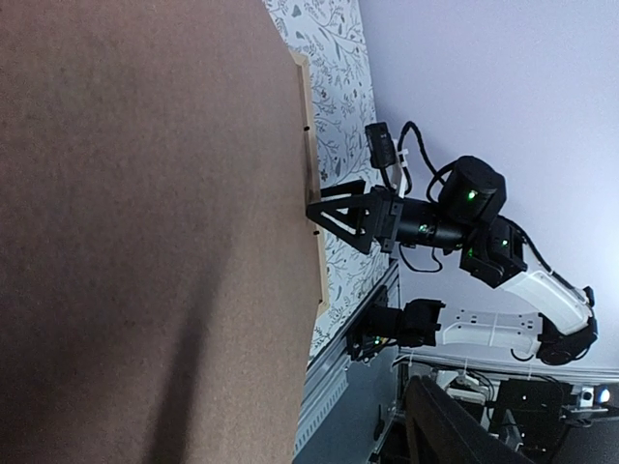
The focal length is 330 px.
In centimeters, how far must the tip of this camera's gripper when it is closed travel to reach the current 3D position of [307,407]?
42.2

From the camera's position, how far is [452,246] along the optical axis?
0.388m

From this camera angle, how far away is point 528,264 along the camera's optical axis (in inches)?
14.11

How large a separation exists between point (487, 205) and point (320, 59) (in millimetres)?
323

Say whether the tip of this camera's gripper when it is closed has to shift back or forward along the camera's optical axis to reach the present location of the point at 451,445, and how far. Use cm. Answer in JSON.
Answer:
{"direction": "back", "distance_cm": 3.3}

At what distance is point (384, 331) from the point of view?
0.601 meters

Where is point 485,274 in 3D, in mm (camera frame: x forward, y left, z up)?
(358, -217, -56)

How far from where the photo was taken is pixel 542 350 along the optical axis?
42.3cm

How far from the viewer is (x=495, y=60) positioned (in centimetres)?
54.8

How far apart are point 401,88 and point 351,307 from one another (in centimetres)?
47.6

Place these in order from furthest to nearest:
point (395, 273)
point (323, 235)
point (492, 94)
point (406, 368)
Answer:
point (406, 368) → point (395, 273) → point (492, 94) → point (323, 235)

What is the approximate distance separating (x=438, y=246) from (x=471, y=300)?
43.2cm

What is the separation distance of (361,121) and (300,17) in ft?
0.786

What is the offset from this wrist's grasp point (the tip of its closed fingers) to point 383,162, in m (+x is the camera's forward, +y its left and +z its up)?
(0.276, -0.089, 0.127)

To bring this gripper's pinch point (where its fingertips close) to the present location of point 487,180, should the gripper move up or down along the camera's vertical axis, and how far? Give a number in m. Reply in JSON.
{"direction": "up", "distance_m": 0.105}

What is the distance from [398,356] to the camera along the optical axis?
866 mm

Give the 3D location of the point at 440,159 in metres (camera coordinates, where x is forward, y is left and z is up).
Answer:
(0.669, -0.292, 0.148)

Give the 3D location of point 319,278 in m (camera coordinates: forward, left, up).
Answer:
(0.427, -0.017, -0.067)

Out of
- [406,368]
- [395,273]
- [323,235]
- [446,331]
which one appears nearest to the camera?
[323,235]

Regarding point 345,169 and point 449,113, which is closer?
point 345,169

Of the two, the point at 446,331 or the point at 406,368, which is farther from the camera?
the point at 406,368

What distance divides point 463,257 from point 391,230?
110mm

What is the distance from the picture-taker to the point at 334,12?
0.499 metres

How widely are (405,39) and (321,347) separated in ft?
2.128

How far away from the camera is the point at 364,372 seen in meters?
0.646

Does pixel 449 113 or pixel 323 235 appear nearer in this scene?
pixel 323 235

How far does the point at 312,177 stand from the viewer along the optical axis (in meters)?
0.413
